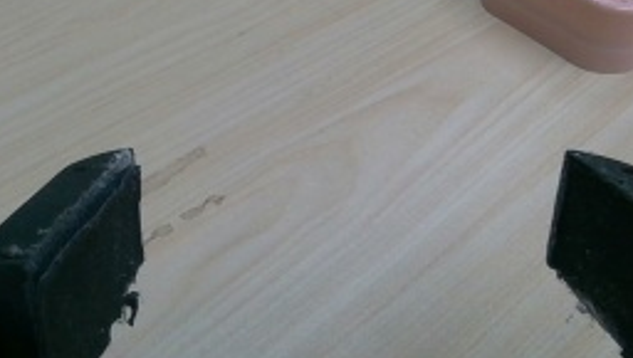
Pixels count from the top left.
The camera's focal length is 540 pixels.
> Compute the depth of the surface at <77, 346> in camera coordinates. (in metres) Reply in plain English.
The z-distance from the camera to the surface at <77, 346> is 0.074 m.
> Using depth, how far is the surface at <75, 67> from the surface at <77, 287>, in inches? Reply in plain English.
The distance separating the surface at <75, 67> and the surface at <77, 287> is roughly 8.7 in.
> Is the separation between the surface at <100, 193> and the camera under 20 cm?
yes
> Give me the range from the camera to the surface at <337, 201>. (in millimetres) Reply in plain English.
In this image, the depth of the surface at <337, 201> is roughly 211 mm.
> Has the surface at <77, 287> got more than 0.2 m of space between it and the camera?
no
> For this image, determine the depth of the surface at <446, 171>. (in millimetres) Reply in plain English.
Along the camera's viewing axis, the surface at <446, 171> is 217 mm out.
